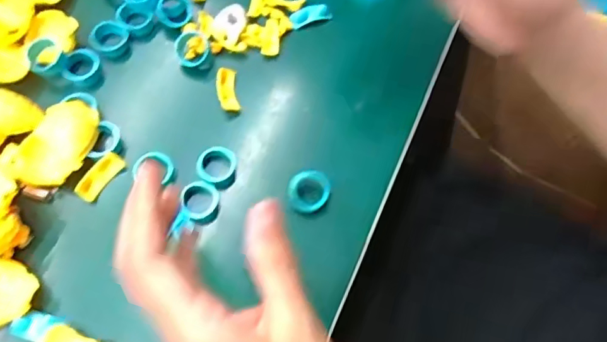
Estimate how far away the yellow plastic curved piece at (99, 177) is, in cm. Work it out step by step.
Endpoints: (118, 154), (79, 197)
Physical span ~ 3.8 cm
Span in the image = sqrt((118 - 79)**2 + (197 - 154)**2) = 58 px
Focal length ~ 480 px
Distance = focal length * physical span / span in the image = 480 * 3.8 / 58 = 31.4 cm
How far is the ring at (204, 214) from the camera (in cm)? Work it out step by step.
Endpoints: (200, 180), (200, 225)
Physical span ~ 3.0 cm
Span in the image = 225 - 180 = 45 px
Distance = focal length * physical span / span in the image = 480 * 3.0 / 45 = 32.0 cm
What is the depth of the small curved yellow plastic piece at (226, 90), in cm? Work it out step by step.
Endpoints: (223, 67), (230, 112)
Physical span ~ 3.3 cm
Span in the image = sqrt((230 - 223)**2 + (112 - 67)**2) = 46 px
Distance = focal length * physical span / span in the image = 480 * 3.3 / 46 = 34.4 cm
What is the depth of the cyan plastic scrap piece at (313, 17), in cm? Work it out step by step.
Endpoints: (289, 21), (328, 9)
Physical span ~ 3.3 cm
Span in the image = sqrt((328 - 289)**2 + (21 - 9)**2) = 41 px
Distance = focal length * physical span / span in the image = 480 * 3.3 / 41 = 38.6 cm
